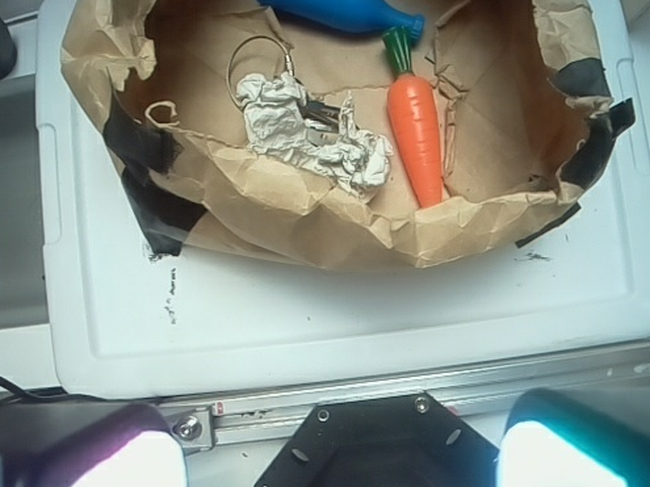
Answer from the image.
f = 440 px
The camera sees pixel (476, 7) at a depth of 28 centimeters.
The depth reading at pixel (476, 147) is 28 centimeters.
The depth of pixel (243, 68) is 29 centimeters.
